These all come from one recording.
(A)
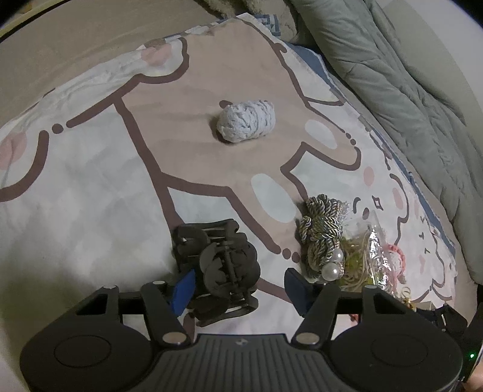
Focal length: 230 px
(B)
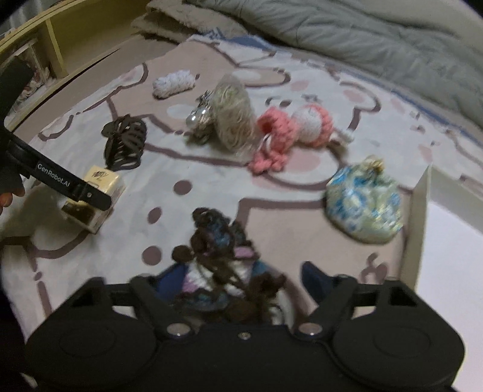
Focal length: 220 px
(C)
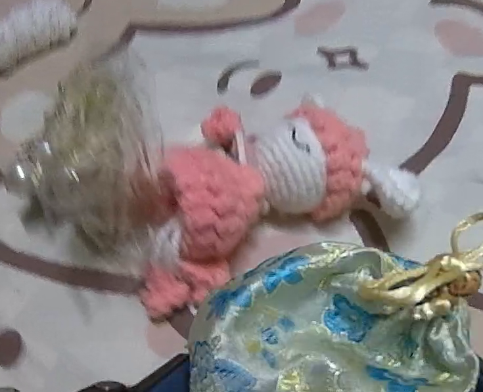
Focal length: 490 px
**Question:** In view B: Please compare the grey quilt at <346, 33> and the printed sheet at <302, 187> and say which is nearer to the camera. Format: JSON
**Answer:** {"estimate": "printed sheet"}

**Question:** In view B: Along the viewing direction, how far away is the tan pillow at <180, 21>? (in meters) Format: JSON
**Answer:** {"estimate_m": 0.511}

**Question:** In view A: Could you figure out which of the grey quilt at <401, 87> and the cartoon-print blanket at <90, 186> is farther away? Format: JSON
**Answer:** {"estimate": "grey quilt"}

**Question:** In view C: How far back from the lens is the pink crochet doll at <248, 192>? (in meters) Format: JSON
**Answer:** {"estimate_m": 0.215}

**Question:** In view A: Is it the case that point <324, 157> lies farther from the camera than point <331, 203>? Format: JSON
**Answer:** {"estimate": true}

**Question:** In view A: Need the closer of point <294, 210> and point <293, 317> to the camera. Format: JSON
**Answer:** {"estimate": "point <293, 317>"}

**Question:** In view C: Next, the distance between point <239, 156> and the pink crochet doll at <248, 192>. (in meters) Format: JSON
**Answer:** {"estimate_m": 0.041}

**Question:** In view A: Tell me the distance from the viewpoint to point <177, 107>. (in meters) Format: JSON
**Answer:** {"estimate_m": 0.226}

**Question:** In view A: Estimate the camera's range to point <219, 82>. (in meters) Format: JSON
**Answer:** {"estimate_m": 0.265}

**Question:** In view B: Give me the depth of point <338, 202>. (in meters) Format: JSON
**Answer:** {"estimate_m": 0.200}

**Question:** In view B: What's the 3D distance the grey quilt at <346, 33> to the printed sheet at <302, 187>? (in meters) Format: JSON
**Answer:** {"estimate_m": 0.581}

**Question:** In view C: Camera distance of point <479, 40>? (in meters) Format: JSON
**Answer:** {"estimate_m": 0.314}

